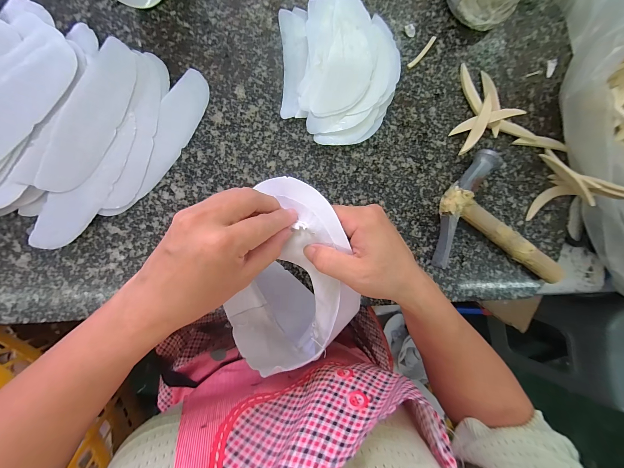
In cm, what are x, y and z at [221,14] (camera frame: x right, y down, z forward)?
(-9.2, -22.5, 27.4)

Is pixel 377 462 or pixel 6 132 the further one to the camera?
pixel 6 132

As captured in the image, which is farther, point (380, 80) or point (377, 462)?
point (380, 80)

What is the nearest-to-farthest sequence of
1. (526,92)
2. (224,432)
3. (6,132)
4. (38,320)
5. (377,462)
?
(377,462) → (224,432) → (6,132) → (38,320) → (526,92)

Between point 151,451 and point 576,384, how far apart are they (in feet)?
4.362

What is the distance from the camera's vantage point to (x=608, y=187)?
27.7cm

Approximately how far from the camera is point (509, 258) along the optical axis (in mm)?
337

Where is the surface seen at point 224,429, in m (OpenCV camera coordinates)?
(-0.066, 0.146, 0.200)

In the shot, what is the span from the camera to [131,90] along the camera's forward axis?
254 millimetres

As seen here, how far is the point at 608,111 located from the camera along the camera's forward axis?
0.269 m

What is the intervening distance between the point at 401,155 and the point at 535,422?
0.281 m

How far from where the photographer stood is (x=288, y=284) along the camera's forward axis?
30.4 cm

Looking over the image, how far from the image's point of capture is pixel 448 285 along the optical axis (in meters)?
0.328

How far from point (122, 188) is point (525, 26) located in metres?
0.498

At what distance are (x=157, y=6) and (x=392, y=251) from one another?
32.5 cm

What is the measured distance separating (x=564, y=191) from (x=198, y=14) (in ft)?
1.493

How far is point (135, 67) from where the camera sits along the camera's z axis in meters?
0.254

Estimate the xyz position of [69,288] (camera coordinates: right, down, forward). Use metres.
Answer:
(-0.238, 0.053, 0.262)

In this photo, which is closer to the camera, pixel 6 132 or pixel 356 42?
pixel 6 132

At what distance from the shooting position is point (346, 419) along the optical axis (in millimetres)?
187

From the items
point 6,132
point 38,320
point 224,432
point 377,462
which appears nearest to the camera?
point 377,462

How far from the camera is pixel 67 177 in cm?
24.3

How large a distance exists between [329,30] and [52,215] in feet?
1.053
